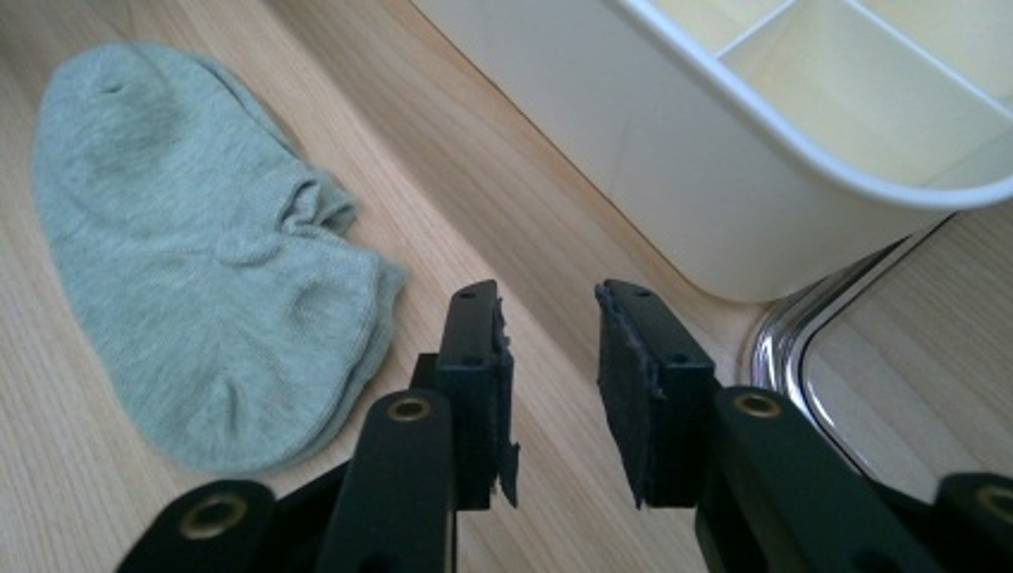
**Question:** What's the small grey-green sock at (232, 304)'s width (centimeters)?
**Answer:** My estimate is 8.4 cm.

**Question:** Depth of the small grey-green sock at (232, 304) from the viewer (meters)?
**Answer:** Depth: 0.155 m.

